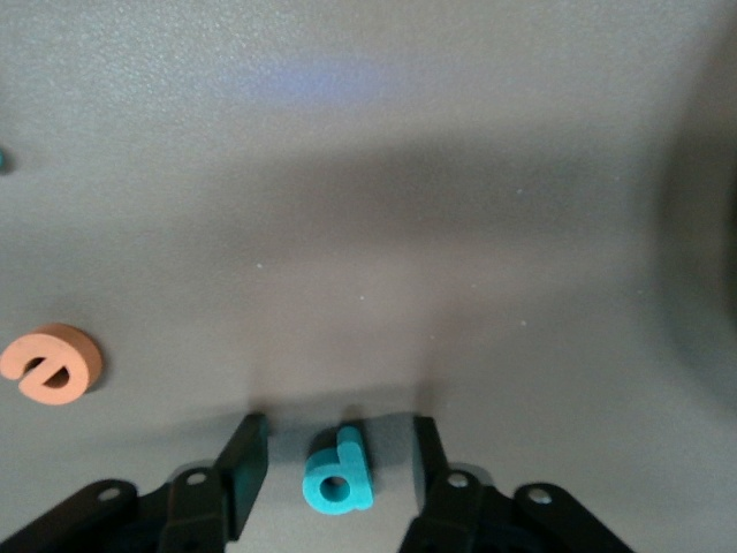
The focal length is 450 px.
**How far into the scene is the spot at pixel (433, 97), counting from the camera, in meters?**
About 0.123m

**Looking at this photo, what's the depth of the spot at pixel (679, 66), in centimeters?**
About 12.1cm

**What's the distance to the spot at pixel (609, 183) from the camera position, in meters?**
About 0.131m

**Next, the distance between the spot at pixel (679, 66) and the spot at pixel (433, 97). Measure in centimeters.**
About 6.8cm

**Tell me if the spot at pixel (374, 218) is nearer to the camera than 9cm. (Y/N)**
N

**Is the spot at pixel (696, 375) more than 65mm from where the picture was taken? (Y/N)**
Y

